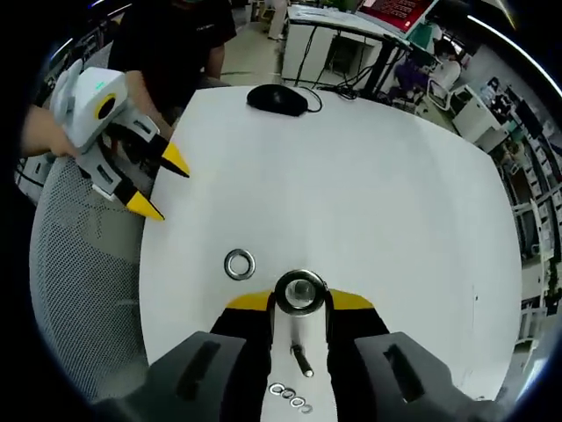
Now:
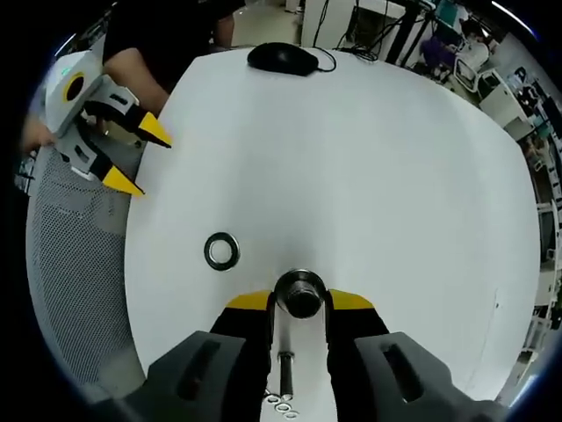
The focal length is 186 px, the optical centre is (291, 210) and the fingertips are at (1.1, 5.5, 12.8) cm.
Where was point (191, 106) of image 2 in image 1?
[201, 139]
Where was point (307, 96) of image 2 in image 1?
[300, 135]
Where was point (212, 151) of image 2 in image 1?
[224, 181]
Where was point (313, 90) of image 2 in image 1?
[304, 129]
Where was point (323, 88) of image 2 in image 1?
[312, 127]
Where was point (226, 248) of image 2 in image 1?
[244, 262]
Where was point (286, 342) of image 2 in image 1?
[297, 337]
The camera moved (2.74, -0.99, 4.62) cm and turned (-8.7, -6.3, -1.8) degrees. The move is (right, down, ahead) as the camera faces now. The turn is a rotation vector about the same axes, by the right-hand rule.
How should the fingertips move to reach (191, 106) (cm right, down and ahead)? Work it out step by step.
In image 1: (201, 139)
Lens distortion: too large to triangulate
Estimated depth ≈ 20.7 cm
Right of the camera ≈ -14.3 cm
Down from the camera ≈ -14.8 cm
From the fingertips = (right, down, depth) − fingertips = (-14.3, -14.8, 20.7) − (1.1, 5.5, 12.8) = (-15.4, -20.3, 7.9) cm
Between the fingers? no
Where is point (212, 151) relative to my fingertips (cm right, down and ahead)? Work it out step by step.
In image 1: (224, 181)
Lens distortion: too large to triangulate
Estimated depth ≈ 18.7 cm
Right of the camera ≈ -8.9 cm
Down from the camera ≈ -6.6 cm
From the fingertips = (right, down, depth) − fingertips = (-8.9, -6.6, 18.7) − (1.1, 5.5, 12.8) = (-10.0, -12.1, 5.9) cm
Between the fingers? no
